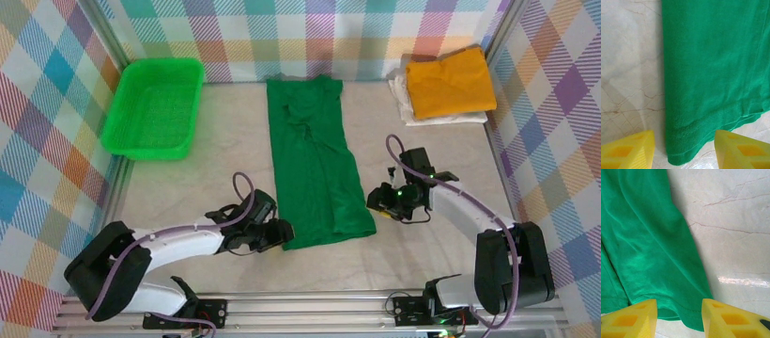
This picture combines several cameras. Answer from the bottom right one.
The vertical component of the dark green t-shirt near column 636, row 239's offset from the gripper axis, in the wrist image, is 2.0 centimeters up.
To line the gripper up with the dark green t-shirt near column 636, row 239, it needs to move 4.6 centimeters left.
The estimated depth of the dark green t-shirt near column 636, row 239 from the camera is 15.0 centimeters.
